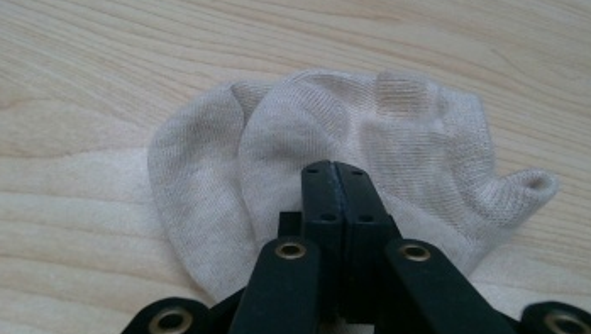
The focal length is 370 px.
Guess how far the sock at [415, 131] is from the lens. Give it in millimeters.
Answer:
About 111 mm from the camera.
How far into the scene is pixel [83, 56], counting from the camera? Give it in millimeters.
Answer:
It's roughly 138 mm from the lens.
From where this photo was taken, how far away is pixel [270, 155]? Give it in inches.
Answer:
I'd say 4.0 in.
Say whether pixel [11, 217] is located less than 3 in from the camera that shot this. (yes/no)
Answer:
No.
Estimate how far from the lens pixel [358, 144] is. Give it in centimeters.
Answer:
Somewhere near 11.5 cm.
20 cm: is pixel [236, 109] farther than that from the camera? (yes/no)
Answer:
No.
